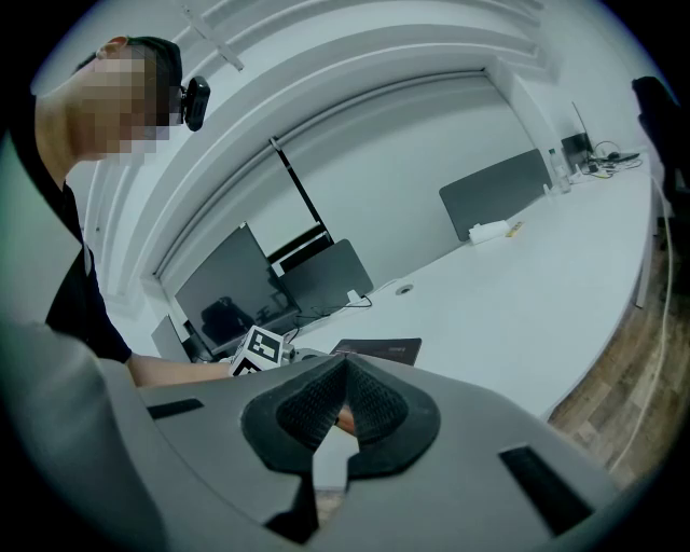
Which object has the greater depth, point column 450, row 291 or point column 327, row 181? Reply in plain English. Point column 327, row 181 is further away.
Which object has the greater depth, point column 224, row 264 or point column 280, row 356? Reply in plain English. Point column 224, row 264 is further away.
Which object has the greater depth, point column 223, row 145 or point column 449, row 320? Reply in plain English. Point column 223, row 145 is further away.
Tell me the distance from the viewpoint to point column 289, row 225. Measure in cm. Reply in plain English. About 91.6 centimeters.
